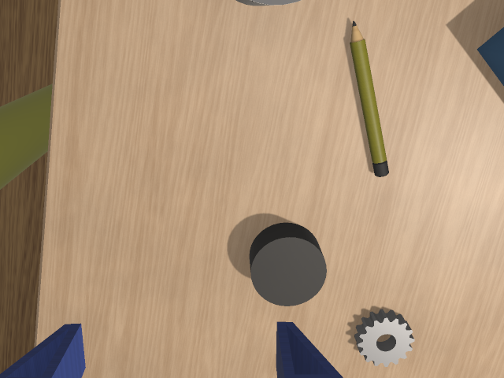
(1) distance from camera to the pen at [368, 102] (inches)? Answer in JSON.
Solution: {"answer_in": 13.2}
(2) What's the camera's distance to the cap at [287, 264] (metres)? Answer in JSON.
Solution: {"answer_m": 0.349}
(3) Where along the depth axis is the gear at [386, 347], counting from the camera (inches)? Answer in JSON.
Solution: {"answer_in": 15.4}
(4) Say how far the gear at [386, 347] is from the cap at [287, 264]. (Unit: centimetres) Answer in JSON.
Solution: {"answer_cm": 10.3}
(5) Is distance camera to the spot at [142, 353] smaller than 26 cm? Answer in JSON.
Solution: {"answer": false}
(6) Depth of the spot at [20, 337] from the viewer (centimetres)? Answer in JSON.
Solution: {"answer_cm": 131.8}
